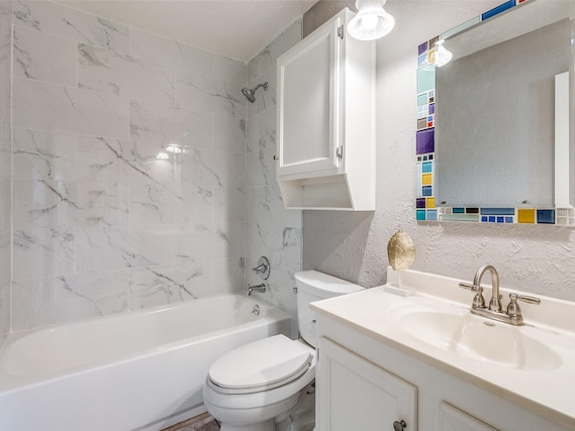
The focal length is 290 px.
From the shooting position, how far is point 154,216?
2.20 metres

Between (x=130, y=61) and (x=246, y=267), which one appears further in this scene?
(x=246, y=267)

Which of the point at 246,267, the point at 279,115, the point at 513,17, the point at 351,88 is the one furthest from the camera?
the point at 246,267

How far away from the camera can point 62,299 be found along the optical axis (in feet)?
6.26

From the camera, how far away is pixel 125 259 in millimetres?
2103

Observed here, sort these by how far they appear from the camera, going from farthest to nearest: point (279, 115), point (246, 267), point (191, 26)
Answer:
1. point (246, 267)
2. point (191, 26)
3. point (279, 115)

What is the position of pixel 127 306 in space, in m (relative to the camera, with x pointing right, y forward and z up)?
(-1.14, 2.11, -0.65)

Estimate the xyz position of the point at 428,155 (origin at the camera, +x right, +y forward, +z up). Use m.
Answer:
(0.59, 1.18, 0.25)

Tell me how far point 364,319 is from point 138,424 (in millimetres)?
1355

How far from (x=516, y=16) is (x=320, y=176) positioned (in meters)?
0.91

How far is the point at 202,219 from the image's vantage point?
7.86 feet

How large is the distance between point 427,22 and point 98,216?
2.20m

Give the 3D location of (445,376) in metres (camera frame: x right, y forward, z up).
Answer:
(0.36, 0.65, -0.37)

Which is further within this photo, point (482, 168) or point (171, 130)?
point (171, 130)

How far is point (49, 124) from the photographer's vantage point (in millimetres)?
1862

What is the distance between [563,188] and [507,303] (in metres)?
0.39

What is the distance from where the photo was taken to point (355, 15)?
1.29 m

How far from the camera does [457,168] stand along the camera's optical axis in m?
1.10

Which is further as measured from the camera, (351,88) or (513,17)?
(351,88)

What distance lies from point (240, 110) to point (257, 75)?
325 mm

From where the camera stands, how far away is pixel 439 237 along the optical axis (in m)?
1.15

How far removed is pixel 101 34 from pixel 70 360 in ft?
7.04

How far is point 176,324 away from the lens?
87.2 inches
